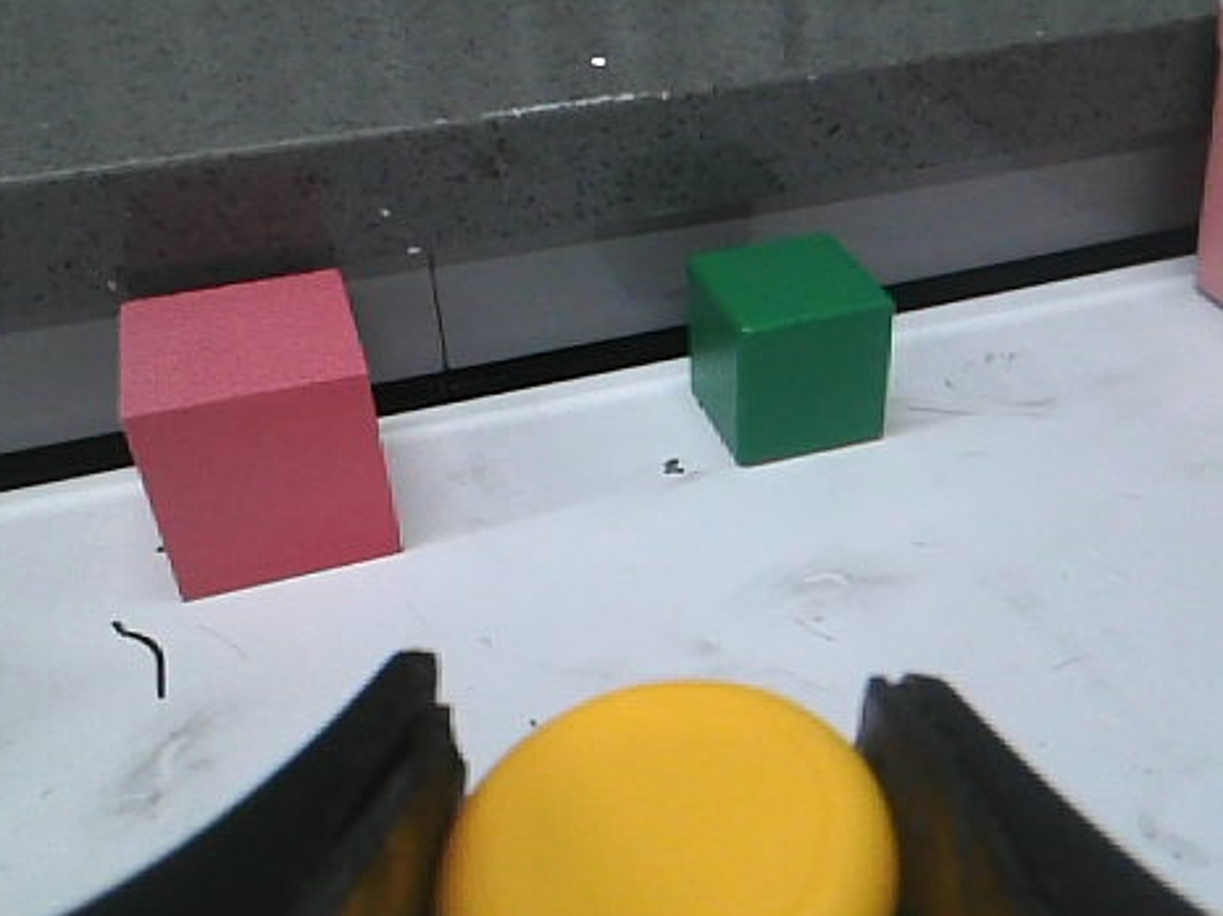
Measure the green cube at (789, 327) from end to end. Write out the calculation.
True size ≈ 6.5 cm
Edges: (775, 243), (810, 451)
Size in pixels = √((810 - 775)² + (451 - 243)²) = 211 px
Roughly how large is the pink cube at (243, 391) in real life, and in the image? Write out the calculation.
True size ≈ 8.1 cm
Edges: (223, 288), (281, 577)
Size in pixels = √((281 - 223)² + (577 - 288)²) = 295 px
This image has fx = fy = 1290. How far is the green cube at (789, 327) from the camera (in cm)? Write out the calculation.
Depth = focal length × true size / size in pixels = 1290 × 6.5 / 211 = 39.7 cm
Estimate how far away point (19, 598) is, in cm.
35.0
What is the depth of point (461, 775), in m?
0.113
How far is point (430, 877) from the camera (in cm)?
10.3
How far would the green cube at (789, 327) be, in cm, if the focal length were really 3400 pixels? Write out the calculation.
Depth = focal length × true size / size in pixels = 3400 × 6.5 / 211 = 104.7 cm
